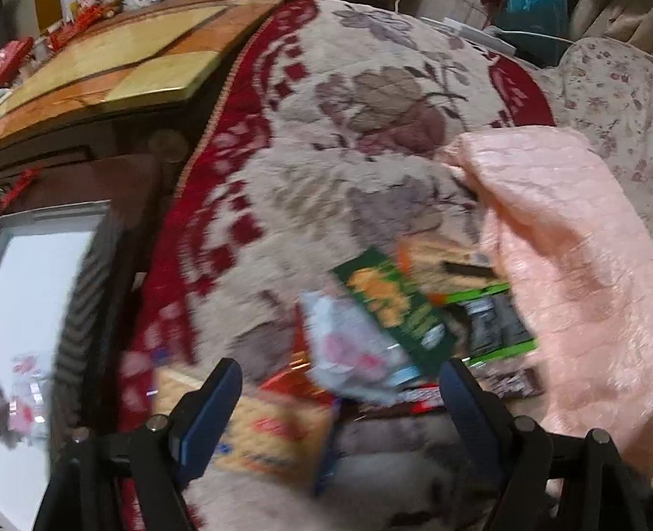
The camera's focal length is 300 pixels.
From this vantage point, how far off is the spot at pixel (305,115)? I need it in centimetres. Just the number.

33.7

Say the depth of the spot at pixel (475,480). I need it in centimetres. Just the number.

16.4

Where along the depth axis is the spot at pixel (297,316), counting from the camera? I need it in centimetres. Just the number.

20.4

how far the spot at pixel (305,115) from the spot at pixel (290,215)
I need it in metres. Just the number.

0.163

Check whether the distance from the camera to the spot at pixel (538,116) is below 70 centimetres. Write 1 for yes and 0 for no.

1

